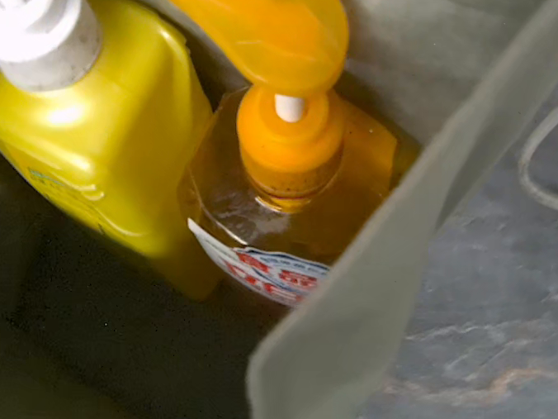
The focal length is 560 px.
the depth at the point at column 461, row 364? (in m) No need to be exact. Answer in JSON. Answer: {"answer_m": 0.36}
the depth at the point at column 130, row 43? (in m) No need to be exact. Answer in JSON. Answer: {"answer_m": 0.19}
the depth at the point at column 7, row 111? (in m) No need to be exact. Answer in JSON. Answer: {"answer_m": 0.19}
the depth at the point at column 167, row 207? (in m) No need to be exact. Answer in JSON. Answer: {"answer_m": 0.22}
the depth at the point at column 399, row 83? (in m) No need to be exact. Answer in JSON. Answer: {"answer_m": 0.16}
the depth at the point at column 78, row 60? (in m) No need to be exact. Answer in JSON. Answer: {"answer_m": 0.17}
